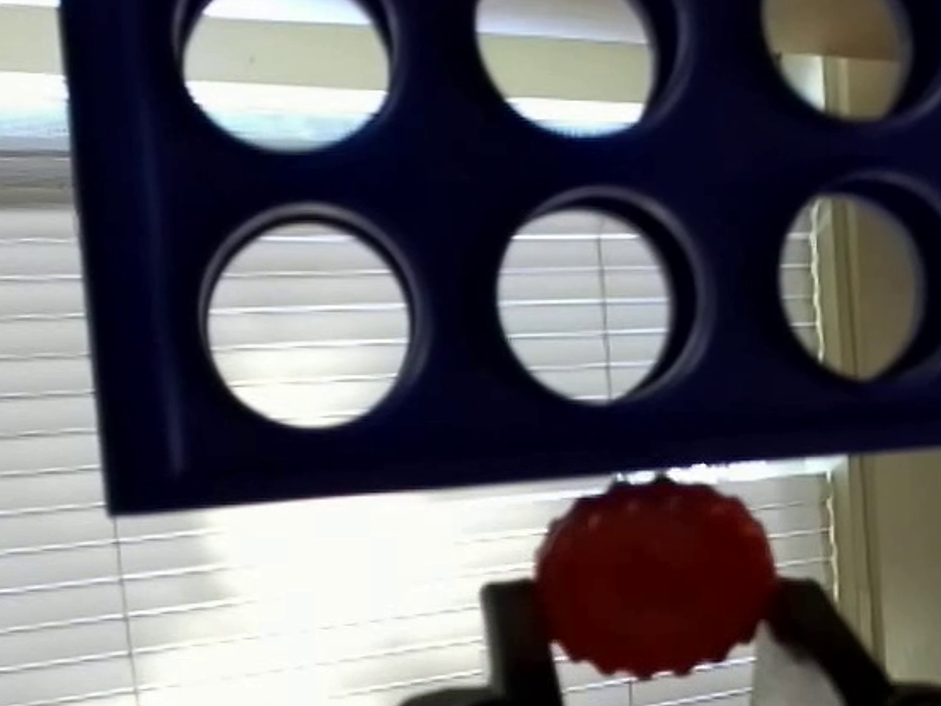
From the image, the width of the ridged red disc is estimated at 30 millimeters.
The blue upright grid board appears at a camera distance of 154 millimeters.
